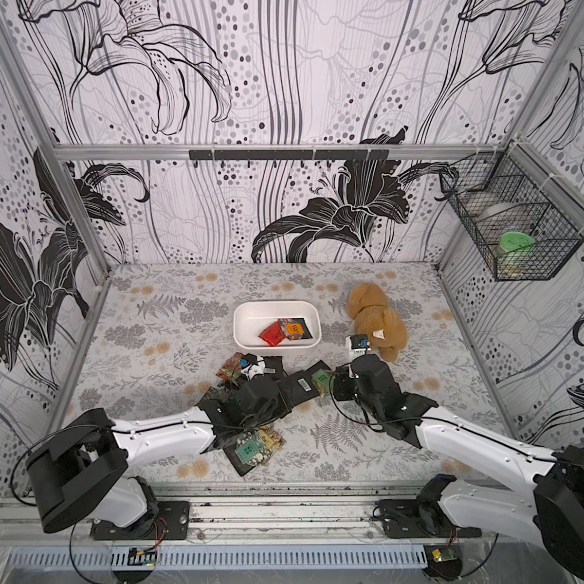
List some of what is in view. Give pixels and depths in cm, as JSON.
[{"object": "black bar on rail", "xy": [358, 155], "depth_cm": 92.5}, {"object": "black wire basket", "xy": [520, 221], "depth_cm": 81.1}, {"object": "white cable duct", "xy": [23, 559], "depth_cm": 71.9}, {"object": "green lid cup", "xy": [514, 251], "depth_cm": 72.9}]
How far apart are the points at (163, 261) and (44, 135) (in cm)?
50.7
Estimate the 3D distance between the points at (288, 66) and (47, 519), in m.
0.932
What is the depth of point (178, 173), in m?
1.009
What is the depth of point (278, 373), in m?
0.956
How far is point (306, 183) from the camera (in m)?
1.039
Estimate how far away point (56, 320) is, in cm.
99.0
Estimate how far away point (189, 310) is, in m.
1.127
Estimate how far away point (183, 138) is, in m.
0.931
